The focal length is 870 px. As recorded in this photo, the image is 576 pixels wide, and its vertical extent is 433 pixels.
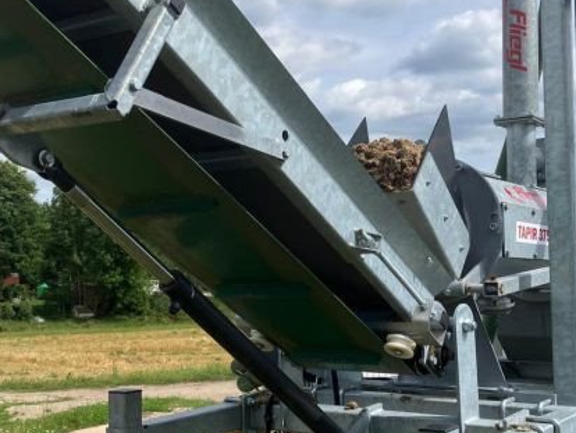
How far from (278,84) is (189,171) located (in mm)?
377

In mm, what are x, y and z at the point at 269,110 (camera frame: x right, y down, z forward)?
(-55, -316, 2601)

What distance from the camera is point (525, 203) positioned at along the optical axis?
157 inches

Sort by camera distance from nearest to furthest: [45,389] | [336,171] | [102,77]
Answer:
[102,77] → [336,171] → [45,389]

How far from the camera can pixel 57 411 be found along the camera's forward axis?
15.3 metres

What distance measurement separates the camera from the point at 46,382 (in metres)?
20.7

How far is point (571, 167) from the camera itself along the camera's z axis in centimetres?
351

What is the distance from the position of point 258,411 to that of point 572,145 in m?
1.72

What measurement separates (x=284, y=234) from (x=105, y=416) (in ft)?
38.2

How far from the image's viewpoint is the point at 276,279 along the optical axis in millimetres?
3107

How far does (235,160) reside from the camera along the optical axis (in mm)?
2678

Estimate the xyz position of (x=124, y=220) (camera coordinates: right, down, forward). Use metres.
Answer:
(-0.56, 0.01, 3.04)

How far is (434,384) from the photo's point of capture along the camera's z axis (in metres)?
3.81

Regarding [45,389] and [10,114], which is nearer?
[10,114]

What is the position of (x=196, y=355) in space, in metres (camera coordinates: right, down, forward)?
(-2.76, 4.23, 26.71)

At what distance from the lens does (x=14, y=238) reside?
63607 mm

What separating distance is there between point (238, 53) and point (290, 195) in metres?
0.48

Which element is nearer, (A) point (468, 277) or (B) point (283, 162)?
(B) point (283, 162)

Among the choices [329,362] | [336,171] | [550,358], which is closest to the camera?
[336,171]

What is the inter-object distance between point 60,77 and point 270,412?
189cm

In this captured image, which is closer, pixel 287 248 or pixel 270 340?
pixel 287 248

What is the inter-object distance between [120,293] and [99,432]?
40554mm

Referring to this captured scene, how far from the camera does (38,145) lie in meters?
2.58
